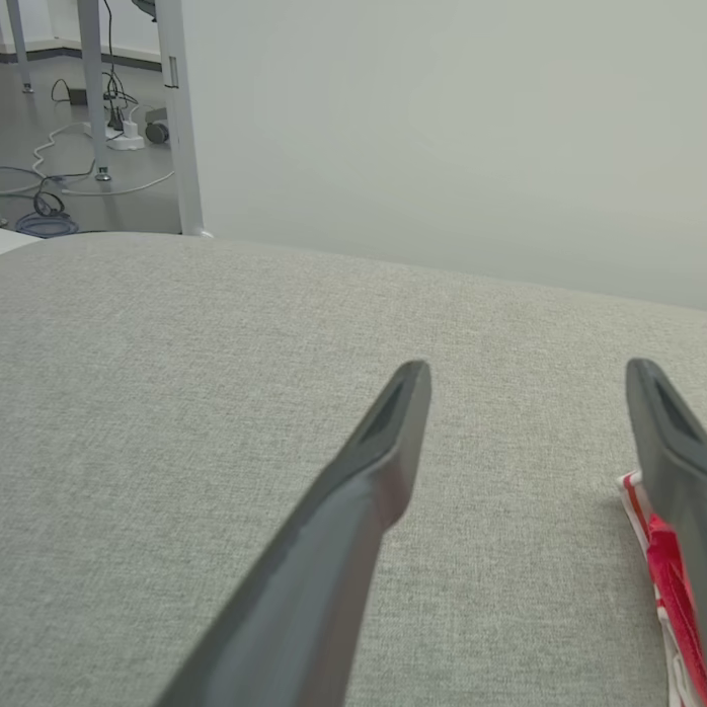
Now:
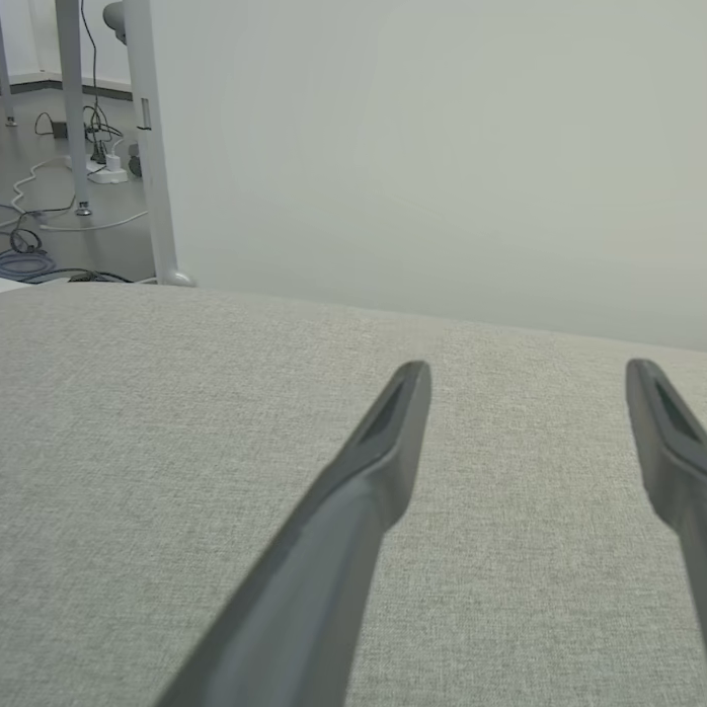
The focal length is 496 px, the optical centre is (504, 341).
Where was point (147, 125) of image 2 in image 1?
[175, 85]
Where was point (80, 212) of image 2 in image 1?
[100, 177]
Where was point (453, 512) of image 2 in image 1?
[481, 436]
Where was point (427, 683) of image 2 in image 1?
[463, 574]
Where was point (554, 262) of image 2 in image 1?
[571, 226]
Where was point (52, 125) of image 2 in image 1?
[68, 92]
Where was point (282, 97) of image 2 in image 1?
[307, 56]
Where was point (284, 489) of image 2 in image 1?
[325, 411]
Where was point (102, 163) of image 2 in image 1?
[120, 130]
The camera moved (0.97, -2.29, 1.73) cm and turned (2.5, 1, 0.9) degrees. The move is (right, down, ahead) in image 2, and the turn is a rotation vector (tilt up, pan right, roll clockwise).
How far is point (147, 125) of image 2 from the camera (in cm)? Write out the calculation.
In image 1: (175, 85)
Lens distortion: too large to triangulate
Estimated depth ≈ 55.8 cm
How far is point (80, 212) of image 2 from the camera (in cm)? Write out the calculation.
In image 1: (100, 177)
Lens distortion: too large to triangulate
Estimated depth ≈ 131.2 cm
